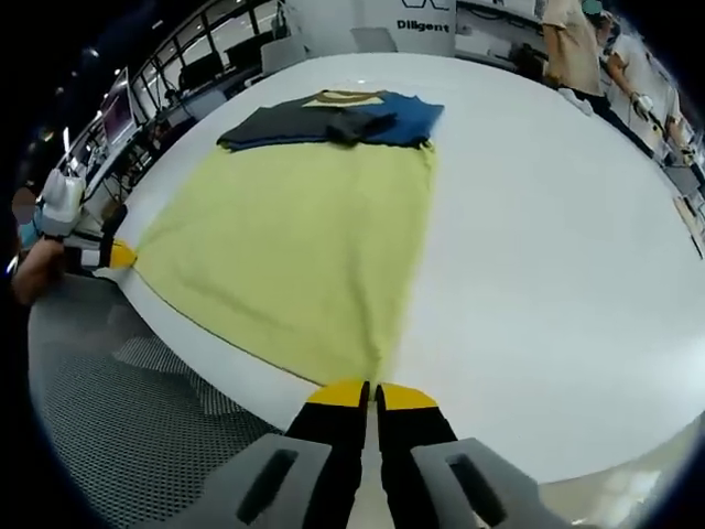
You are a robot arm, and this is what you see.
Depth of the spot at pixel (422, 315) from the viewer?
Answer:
About 13.9 centimetres.
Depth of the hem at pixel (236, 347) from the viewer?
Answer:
About 14.2 centimetres.
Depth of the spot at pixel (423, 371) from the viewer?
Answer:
About 12.3 centimetres.
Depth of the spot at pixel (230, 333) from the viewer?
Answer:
About 14.6 centimetres.
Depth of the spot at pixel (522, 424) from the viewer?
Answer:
About 9.6 centimetres.
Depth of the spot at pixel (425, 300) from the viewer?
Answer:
About 14.4 centimetres.
